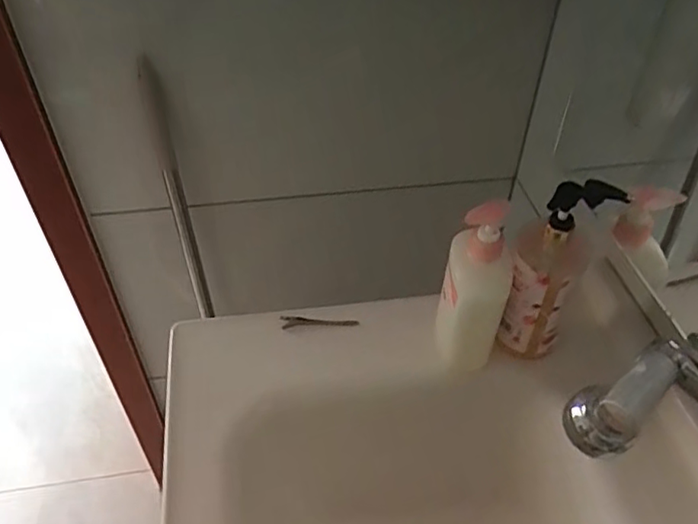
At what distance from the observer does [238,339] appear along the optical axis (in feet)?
2.148

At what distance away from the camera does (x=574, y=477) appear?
1.899 ft

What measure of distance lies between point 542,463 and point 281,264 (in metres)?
0.796

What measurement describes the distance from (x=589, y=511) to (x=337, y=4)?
0.506 meters

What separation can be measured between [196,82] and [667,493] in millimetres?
615

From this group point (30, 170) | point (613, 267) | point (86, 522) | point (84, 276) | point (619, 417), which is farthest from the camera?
point (86, 522)

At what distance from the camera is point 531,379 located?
63.1 centimetres

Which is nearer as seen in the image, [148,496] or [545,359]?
[545,359]

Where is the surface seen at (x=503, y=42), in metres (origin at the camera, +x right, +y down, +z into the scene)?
(0.193, -0.275, 0.745)

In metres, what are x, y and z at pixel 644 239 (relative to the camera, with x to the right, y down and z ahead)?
(0.284, -0.022, 0.575)

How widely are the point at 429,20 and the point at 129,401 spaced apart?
2.827ft

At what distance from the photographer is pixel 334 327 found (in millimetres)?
669

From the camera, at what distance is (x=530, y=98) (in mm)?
860

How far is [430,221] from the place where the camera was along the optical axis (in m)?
1.292

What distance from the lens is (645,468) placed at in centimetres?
53.9

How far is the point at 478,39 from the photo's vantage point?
27.90 inches

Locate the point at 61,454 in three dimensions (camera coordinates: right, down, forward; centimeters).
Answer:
(-72.8, 48.7, 151.0)

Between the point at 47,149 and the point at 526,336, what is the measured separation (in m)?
0.614

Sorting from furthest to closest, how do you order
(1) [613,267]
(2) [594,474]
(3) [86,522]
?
1. (3) [86,522]
2. (1) [613,267]
3. (2) [594,474]

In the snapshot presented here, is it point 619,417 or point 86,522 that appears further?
point 86,522

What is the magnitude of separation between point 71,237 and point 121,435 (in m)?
0.814

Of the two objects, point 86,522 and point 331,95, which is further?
point 86,522

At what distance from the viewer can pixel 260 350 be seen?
0.655 meters
